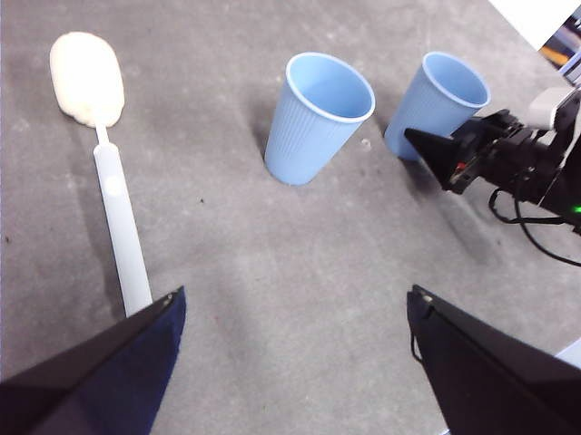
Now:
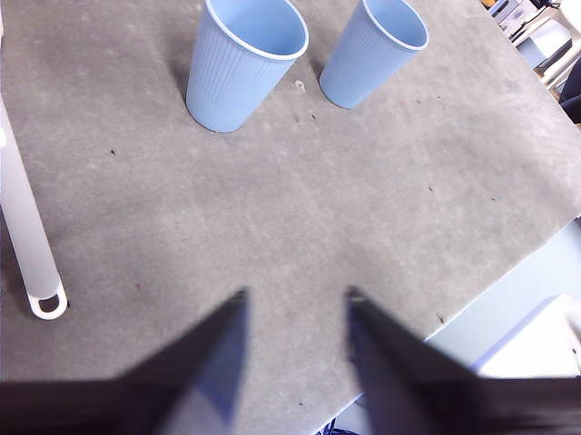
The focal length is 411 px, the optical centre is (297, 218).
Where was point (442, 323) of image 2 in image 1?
hidden
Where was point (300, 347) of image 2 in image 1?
[362, 391]
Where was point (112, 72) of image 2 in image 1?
[204, 135]
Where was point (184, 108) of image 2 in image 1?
[263, 164]
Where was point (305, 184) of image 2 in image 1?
[370, 233]
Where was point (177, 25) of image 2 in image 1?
[259, 95]
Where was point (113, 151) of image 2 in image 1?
[202, 200]
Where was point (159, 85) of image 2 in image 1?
[242, 145]
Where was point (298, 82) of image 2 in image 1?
[364, 141]
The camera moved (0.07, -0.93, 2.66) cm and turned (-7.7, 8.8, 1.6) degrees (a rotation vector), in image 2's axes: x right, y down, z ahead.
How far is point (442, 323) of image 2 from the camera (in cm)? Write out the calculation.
Match in image 1: hidden, so can't triangulate
Depth by eye ≈ 40.0 cm
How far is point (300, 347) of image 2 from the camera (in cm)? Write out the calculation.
Match in image 1: (362, 391)
Lens distortion: small
Without the rotation = (362, 391) rotated by (7.7, -8.8, -1.6) degrees = (301, 326)
Parallax in y = 326 - 347 = -21 px
Pixels from centre = 326 - 218 = 108 px
Depth = (focal length · move down - pixels from centre · move ahead) / parallax = (411 · (-0.93) - 108 · 2.66) / (-21) = (-382.23 - 287.28) / (-21) = -669.51 / (-21) = 31.9 cm
